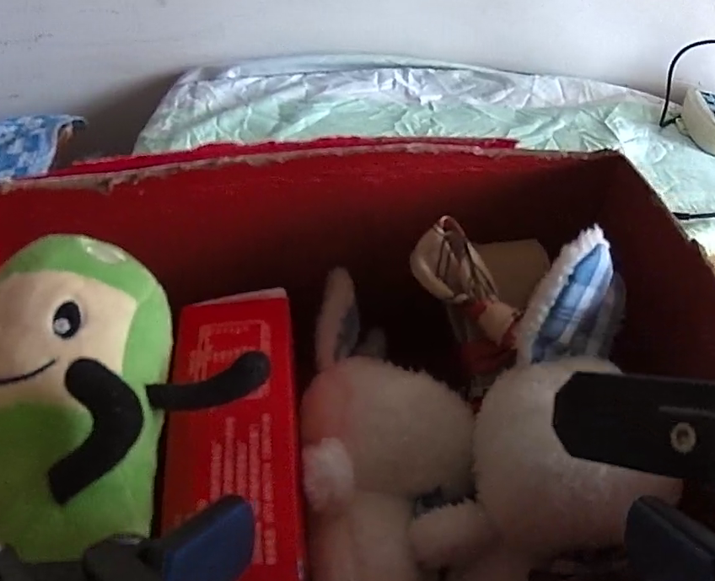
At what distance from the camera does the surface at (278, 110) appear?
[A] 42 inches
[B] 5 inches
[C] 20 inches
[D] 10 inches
C

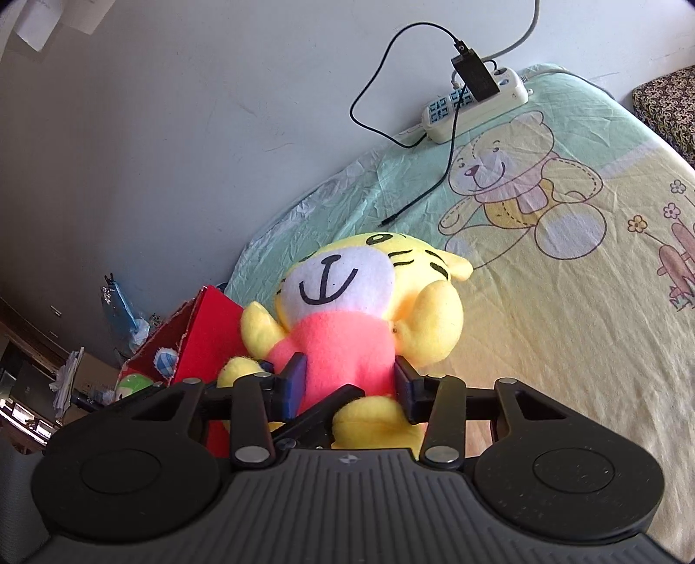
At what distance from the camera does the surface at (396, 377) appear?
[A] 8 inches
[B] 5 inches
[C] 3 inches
B

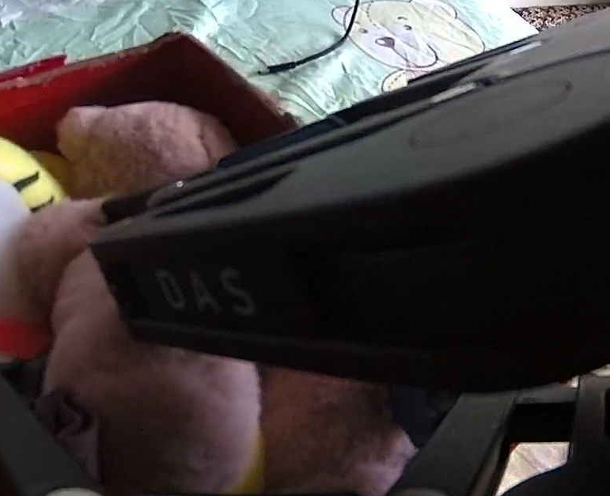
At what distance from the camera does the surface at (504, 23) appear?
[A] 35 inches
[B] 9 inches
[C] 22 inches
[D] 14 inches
C

